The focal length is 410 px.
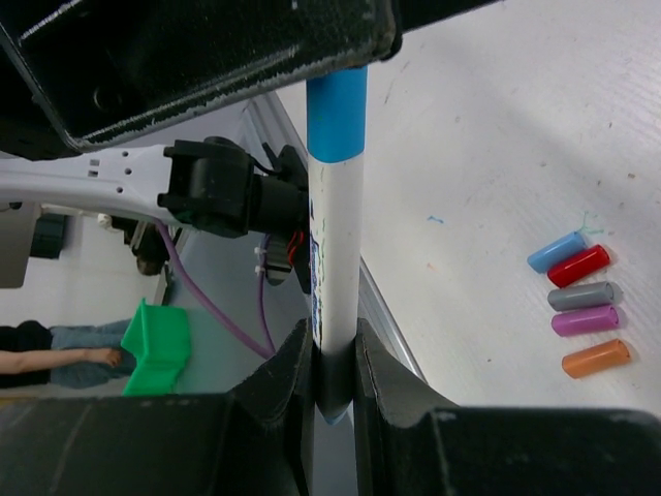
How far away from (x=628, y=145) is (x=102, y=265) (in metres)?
3.16

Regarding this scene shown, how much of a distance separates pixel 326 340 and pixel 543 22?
27.6cm

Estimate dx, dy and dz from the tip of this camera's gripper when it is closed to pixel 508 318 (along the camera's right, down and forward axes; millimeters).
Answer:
(110, 23, 110)

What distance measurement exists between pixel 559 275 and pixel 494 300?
1.93 inches

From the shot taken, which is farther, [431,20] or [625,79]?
[625,79]

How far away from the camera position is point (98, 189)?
1.172ft

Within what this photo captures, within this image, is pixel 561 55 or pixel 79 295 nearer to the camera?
pixel 561 55

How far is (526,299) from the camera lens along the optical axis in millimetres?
252

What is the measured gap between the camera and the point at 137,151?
1.206 feet

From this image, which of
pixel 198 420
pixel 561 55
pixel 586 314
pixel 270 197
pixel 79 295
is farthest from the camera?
pixel 79 295

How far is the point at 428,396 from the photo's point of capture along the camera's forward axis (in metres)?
0.03

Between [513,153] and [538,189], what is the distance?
34mm

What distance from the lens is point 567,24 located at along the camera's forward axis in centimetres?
25.4

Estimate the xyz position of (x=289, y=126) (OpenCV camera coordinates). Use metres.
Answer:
(-0.065, -0.170, 0.540)

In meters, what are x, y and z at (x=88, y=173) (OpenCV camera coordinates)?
(-0.222, -0.072, 0.357)

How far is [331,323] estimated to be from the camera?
105 mm

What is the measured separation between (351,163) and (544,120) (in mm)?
228

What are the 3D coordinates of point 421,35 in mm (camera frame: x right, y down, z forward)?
(74, -196, 361)

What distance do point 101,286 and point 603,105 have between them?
3110mm

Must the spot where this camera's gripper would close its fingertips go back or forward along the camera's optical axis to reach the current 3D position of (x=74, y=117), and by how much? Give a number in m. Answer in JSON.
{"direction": "back", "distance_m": 0.065}

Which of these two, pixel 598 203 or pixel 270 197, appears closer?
pixel 598 203

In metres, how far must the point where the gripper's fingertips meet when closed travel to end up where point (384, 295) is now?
0.21

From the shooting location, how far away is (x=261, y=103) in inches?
24.58

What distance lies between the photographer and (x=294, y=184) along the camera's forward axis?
487mm

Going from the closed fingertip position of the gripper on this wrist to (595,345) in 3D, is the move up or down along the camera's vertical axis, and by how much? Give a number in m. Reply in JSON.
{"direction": "down", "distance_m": 0.030}

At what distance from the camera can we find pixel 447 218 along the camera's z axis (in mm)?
310

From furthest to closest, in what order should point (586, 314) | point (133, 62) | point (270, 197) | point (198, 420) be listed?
point (270, 197) > point (586, 314) > point (133, 62) > point (198, 420)
